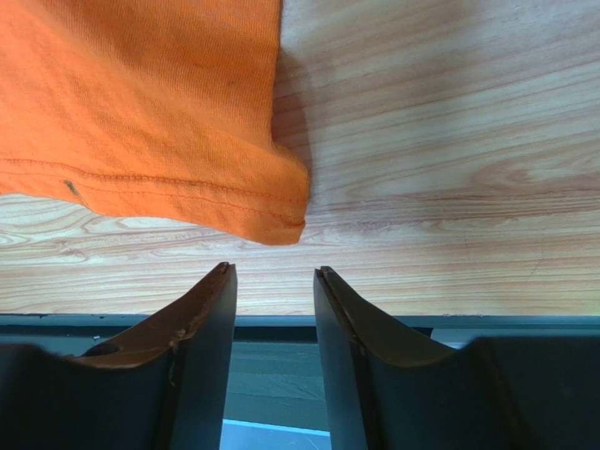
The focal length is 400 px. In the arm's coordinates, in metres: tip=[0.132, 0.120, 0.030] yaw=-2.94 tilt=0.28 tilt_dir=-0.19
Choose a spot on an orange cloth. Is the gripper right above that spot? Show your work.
Orange cloth: at (89, 102)
Where the gripper would land: (282, 242)
Error right in the image ≈ -0.071 m
Error up in the image ≈ 0.049 m
Image right, in the arm's axes = (cos(yaw), sin(yaw)) = (cos(-2.94), sin(-2.94)) = (-0.980, -0.200)
Image up, in the arm's axes = (-sin(yaw), cos(yaw)) = (0.200, -0.980)
Move = error right · image right + error up · image up = -0.071 · (-0.980, -0.200) + 0.049 · (0.200, -0.980) = (0.079, -0.034) m
Target = tip + move = (0.132, 0.120) + (0.079, -0.034) = (0.211, 0.086) m
Distance to move = √(0.079² + (-0.034)²) = 0.086 m
Lined up (within 0.02 m)? 0.086 ≥ 0.02, so no
